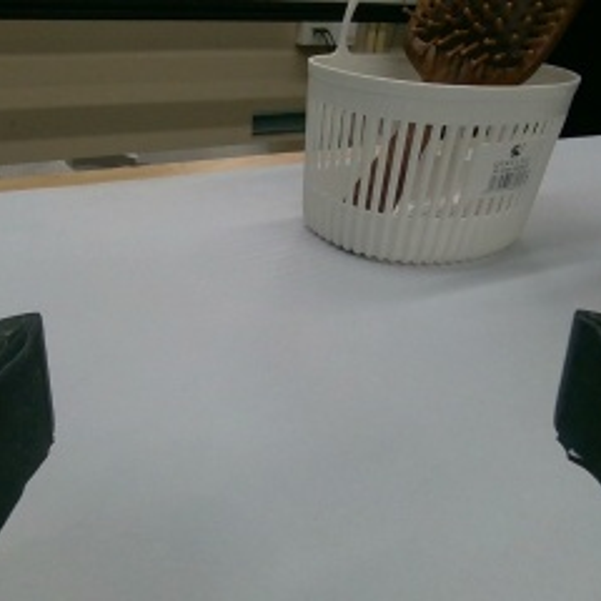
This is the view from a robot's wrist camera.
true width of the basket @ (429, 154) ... 13 cm
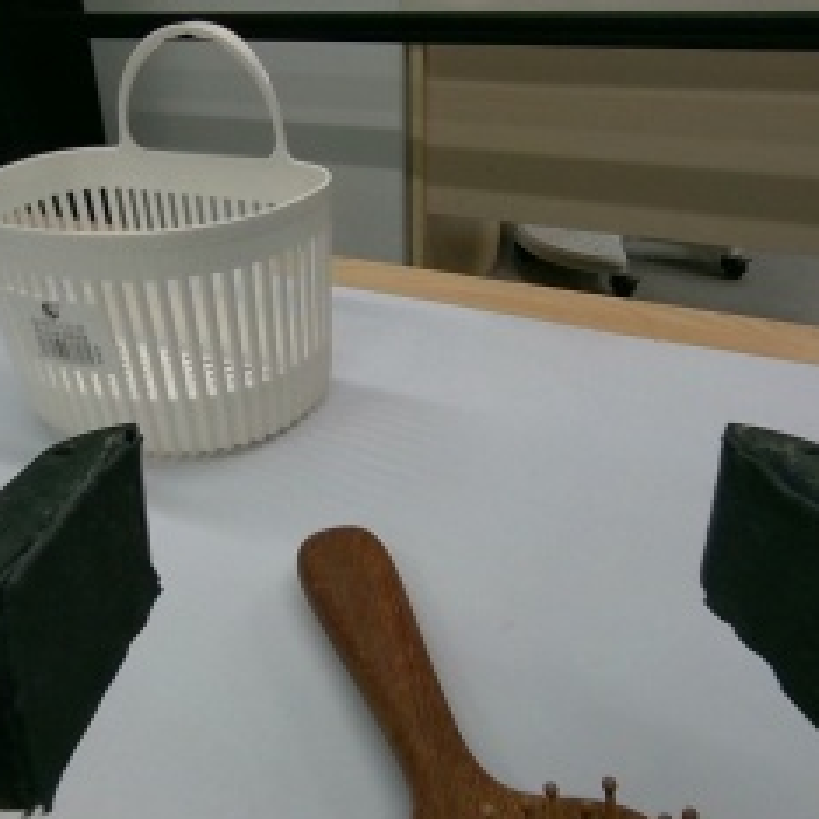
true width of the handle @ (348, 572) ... 2 cm
